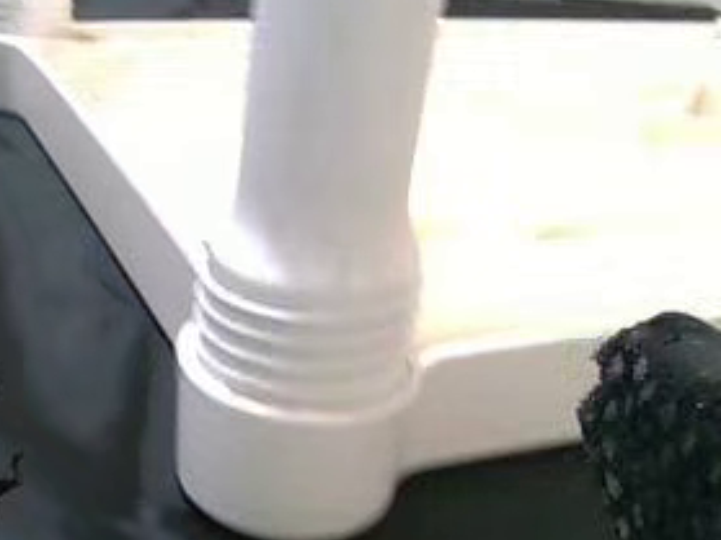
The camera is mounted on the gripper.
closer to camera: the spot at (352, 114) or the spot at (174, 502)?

the spot at (352, 114)

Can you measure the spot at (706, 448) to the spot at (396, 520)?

about 18.3 centimetres

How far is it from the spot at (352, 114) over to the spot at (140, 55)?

about 32.6 centimetres

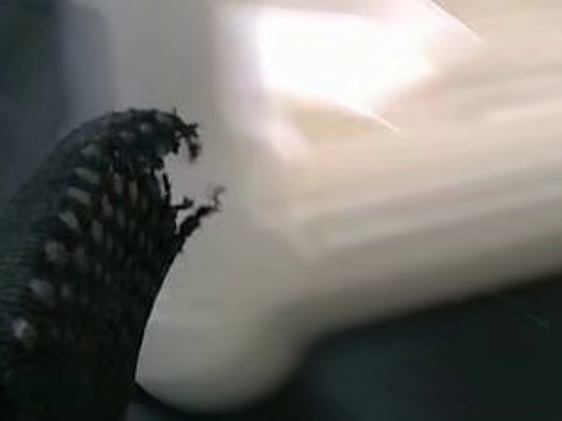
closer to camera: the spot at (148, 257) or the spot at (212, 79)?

the spot at (148, 257)

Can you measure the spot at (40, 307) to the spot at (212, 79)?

about 11.7 centimetres

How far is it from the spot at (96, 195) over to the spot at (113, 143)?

about 0.9 centimetres

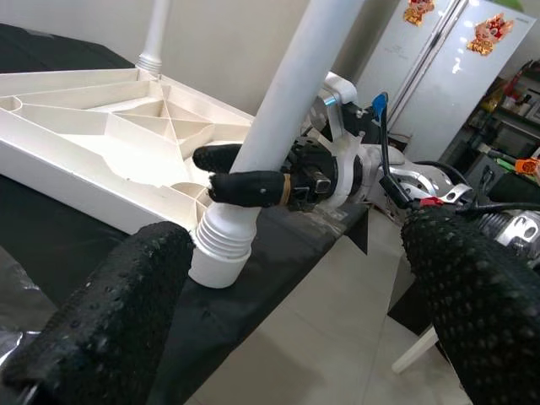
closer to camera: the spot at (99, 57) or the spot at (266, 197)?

the spot at (266, 197)

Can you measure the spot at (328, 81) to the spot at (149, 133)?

about 27.2 centimetres

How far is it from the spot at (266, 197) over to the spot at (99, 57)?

about 73.8 centimetres

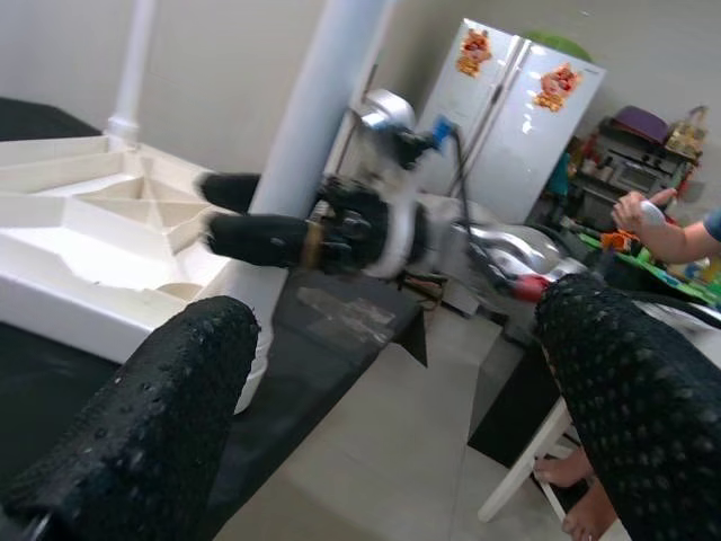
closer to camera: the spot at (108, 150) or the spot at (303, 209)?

the spot at (303, 209)

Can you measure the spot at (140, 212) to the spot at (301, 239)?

about 32.5 centimetres

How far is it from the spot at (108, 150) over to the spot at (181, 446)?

about 73.2 centimetres

